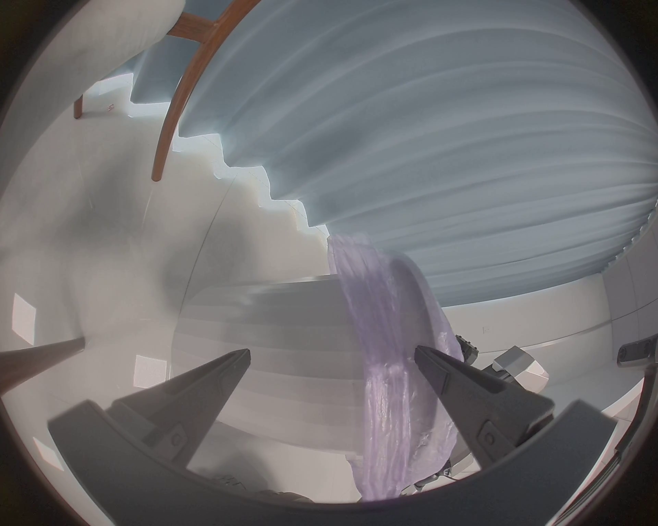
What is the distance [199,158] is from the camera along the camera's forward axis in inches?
16.13

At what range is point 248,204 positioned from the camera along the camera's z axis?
563 millimetres

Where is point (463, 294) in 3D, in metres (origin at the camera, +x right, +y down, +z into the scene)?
(1.207, 0.270, 1.363)

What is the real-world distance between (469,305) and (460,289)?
1.950 feet

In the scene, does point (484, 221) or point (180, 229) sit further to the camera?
point (484, 221)

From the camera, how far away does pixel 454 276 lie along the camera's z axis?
3.577ft

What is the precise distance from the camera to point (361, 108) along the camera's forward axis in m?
0.37

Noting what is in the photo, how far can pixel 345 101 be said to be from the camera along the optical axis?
1.125 feet

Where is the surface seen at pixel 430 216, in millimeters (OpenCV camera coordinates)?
(398, -190, 638)

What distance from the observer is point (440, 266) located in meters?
1.00

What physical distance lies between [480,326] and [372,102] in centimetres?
222.0

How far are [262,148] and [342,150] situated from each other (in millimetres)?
245

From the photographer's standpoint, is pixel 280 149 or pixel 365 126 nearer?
pixel 365 126

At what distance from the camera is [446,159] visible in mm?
444

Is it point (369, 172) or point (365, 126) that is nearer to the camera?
point (365, 126)

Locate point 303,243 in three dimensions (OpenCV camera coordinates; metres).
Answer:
(-0.120, -0.093, 0.780)

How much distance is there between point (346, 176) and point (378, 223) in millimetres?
252

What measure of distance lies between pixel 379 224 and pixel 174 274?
739mm

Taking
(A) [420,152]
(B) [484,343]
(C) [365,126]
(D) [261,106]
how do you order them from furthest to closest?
1. (B) [484,343]
2. (A) [420,152]
3. (C) [365,126]
4. (D) [261,106]

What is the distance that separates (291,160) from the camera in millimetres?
501

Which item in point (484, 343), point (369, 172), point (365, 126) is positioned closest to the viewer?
point (365, 126)

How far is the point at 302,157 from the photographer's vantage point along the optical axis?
19.00 inches

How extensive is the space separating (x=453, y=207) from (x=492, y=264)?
654 mm
